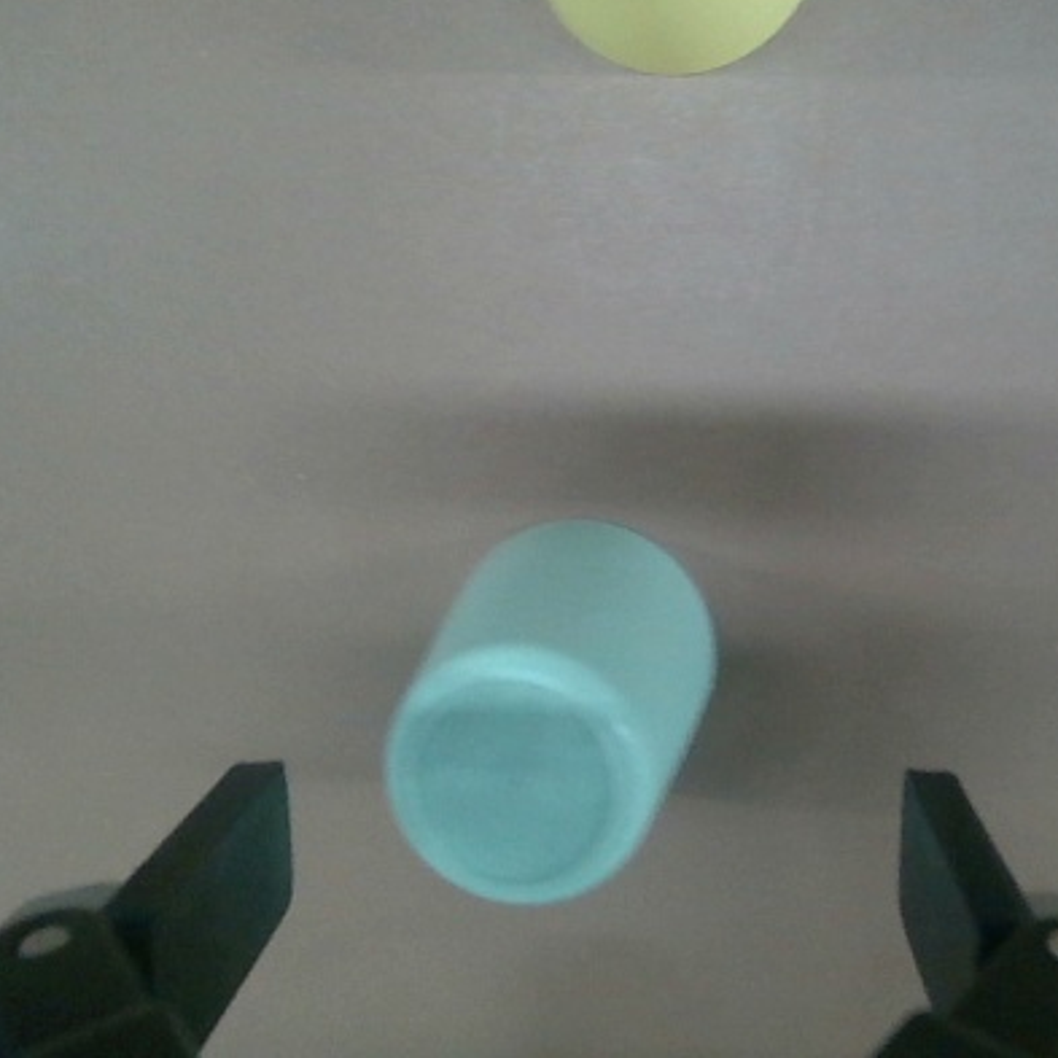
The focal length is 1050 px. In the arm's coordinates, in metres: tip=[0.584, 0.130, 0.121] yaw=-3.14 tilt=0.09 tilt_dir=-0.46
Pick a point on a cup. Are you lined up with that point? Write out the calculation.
Cup: at (550, 703)
Where the gripper would land: (642, 679)
Offset right in the picture ≈ -0.017 m
Offset up in the picture ≈ -0.001 m
Picture right, in the arm's axes = (cos(yaw), sin(yaw)) = (cos(-3.14), sin(-3.14)) = (-1.000, -0.002)
Picture up, in the arm's axes = (-sin(yaw), cos(yaw)) = (0.002, -1.000)
Move = offset right × picture right + offset up × picture up = -0.017 × (-1.000, -0.002) + (-0.001) × (0.002, -1.000) = (0.017, 0.001) m
Goal = tip + move = (0.584, 0.130) + (0.017, 0.001) = (0.601, 0.131) m
Distance to move = √(0.017² + 0.001²) = 0.017 m
Lined up (within 0.02 m)? 0.017 < 0.02, so yes
